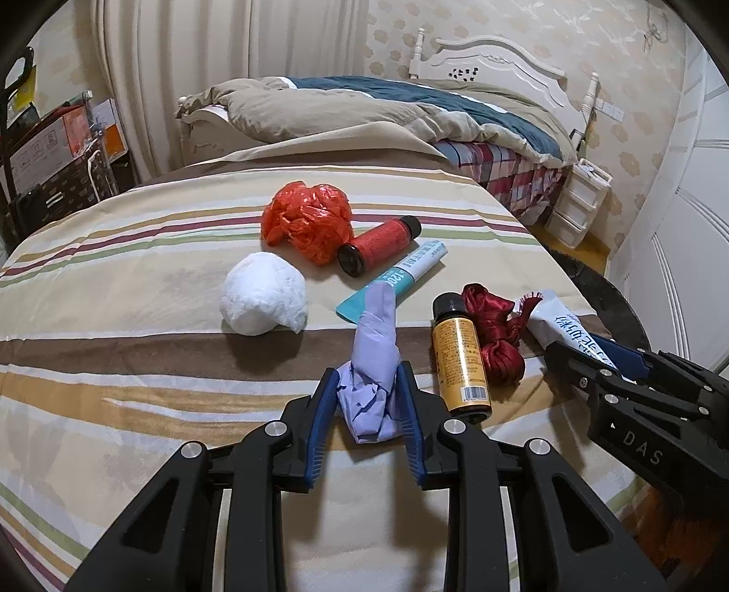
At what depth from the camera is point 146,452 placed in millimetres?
90

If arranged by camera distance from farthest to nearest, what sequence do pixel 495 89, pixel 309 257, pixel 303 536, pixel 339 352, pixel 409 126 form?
1. pixel 495 89
2. pixel 409 126
3. pixel 309 257
4. pixel 339 352
5. pixel 303 536

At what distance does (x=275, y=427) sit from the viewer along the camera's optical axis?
0.245 feet

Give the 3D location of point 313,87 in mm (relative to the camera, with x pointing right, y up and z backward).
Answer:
(-182, 747, -801)

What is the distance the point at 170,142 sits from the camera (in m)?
1.275

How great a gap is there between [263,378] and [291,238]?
0.299 ft

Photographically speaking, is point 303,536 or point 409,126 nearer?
point 303,536

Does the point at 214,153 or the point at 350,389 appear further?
the point at 214,153

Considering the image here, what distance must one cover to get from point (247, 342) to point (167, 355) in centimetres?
5.0

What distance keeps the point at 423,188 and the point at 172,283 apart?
0.257m

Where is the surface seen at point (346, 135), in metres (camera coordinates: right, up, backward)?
(-0.022, 0.201, -0.315)

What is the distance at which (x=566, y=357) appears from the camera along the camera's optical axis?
4.94 inches

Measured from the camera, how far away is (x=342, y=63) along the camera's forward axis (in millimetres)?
1748

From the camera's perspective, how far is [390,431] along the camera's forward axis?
0.339 ft

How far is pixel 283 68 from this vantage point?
1.477m

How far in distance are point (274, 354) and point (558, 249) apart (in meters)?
1.868

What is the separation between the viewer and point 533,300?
139 mm

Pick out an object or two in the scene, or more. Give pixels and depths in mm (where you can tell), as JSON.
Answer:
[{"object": "crumpled lilac glove", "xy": [371, 364], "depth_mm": 115}, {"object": "red bottle", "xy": [378, 246], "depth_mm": 182}, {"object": "teal-and-white tube", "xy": [395, 280]}, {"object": "orange plastic bag", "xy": [310, 223], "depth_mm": 169}, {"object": "white paper wad", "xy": [264, 301], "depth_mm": 124}, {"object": "striped sheet", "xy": [132, 253], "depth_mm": 185}]
